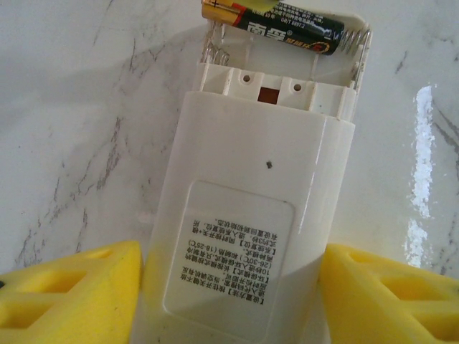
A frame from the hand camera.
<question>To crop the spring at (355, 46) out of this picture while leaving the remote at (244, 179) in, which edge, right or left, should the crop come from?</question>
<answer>right</answer>
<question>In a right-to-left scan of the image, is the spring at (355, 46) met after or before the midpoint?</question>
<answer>before</answer>
